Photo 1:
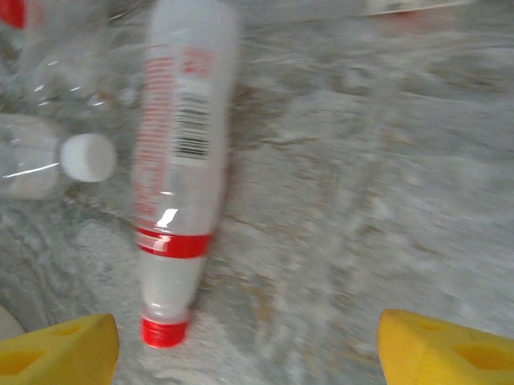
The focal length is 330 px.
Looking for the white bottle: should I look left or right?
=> left
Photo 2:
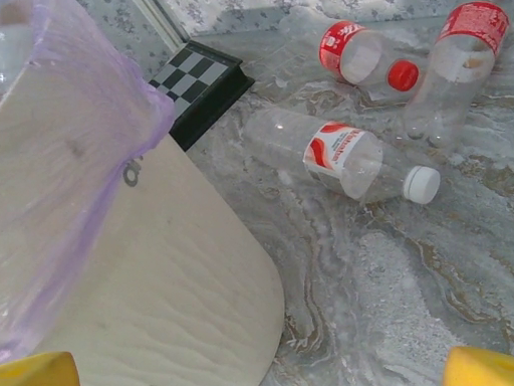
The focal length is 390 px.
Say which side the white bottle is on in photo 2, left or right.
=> right
